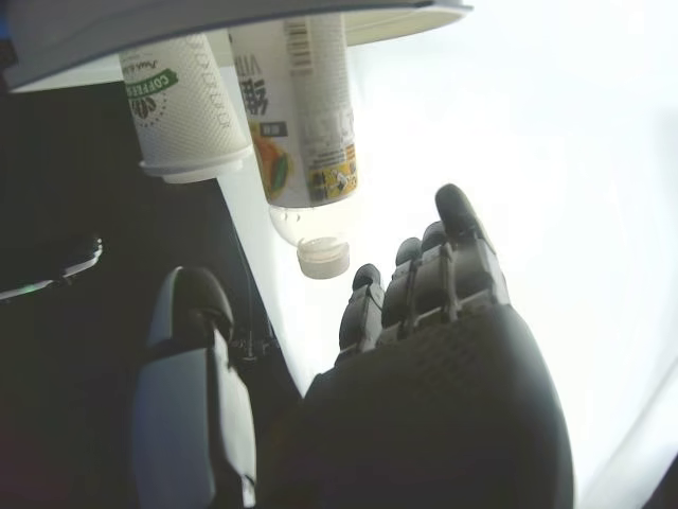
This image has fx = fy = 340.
Give me the range from the camera to the spot at pixel x=160, y=53.
Options: 20.5cm | 11.3cm
20.5cm
Give me the range from the camera to the spot at pixel x=141, y=64.
Options: 20.7cm | 12.2cm
20.7cm
Give me the range from the camera to the spot at pixel x=185, y=117.
Options: 141.3cm | 21.9cm | 75.9cm | 40.8cm
21.9cm
Give me the range from the camera to the spot at pixel x=153, y=137.
Options: 5.5cm | 45.3cm | 11.1cm | 22.4cm
22.4cm
Give me the range from the camera to the spot at pixel x=221, y=135.
Options: 23.2cm | 14.6cm
23.2cm
Give me the range from the camera to the spot at pixel x=130, y=29.
Options: 10.7cm | 16.9cm
10.7cm
Give the 3D distance separating the spot at pixel x=221, y=135 and the spot at pixel x=160, y=53.
Options: 2.7cm | 5.9cm
5.9cm
